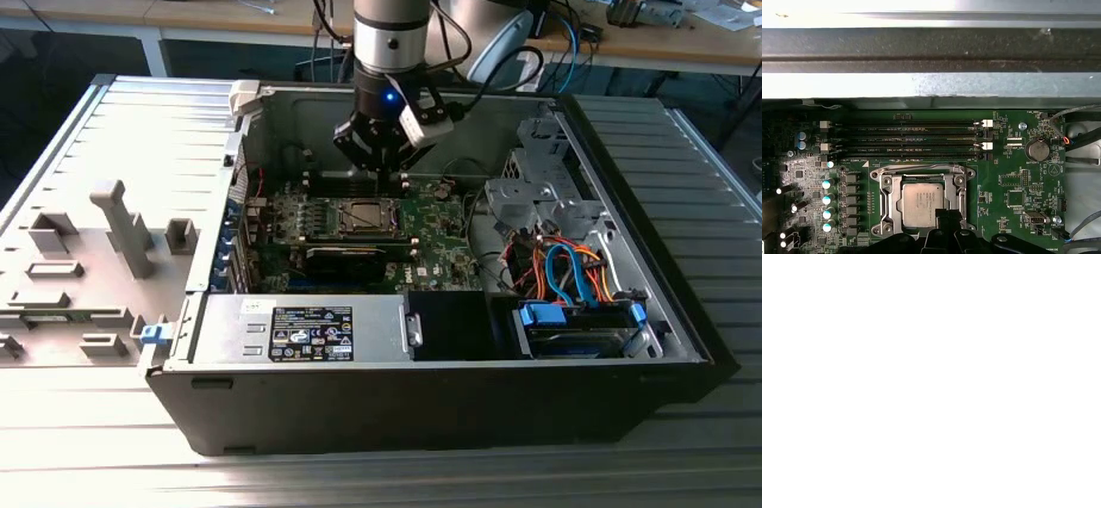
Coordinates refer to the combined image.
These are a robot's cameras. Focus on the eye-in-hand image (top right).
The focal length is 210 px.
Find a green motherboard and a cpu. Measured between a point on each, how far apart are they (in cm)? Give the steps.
Green motherboard: at (1011, 183), depth ≈ 20.8 cm
Cpu: at (923, 203), depth ≈ 19.9 cm
Gap in the image plane ≈ 8.9 cm
Depth gap = 20.8 - 19.9 = 0.9 cm
Distance = √(gap in the image plane² + depth gap²) = √(8.9² + 0.9²) = 8.9 cm
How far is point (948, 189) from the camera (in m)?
0.200
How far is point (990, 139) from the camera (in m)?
0.192
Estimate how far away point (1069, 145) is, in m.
0.216
